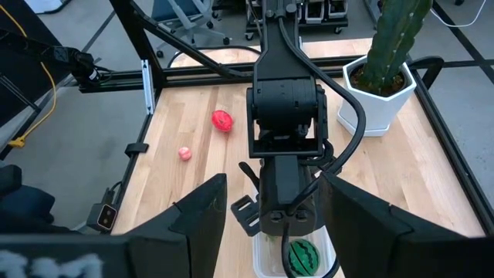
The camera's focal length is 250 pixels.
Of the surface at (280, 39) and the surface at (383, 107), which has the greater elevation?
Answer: The surface at (280, 39)
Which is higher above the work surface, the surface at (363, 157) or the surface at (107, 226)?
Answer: The surface at (107, 226)
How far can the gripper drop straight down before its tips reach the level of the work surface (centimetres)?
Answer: 40.2 cm
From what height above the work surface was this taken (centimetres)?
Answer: 50.1 cm
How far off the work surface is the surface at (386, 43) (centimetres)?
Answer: 22.4 cm
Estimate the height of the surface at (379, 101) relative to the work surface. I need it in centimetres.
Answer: 12.8 cm
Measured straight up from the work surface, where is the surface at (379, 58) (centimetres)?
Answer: 19.1 cm
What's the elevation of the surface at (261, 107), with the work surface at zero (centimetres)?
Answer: 32.3 cm
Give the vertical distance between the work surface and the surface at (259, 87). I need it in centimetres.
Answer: 33.2 cm
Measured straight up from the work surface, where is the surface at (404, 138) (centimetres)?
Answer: 0.0 cm
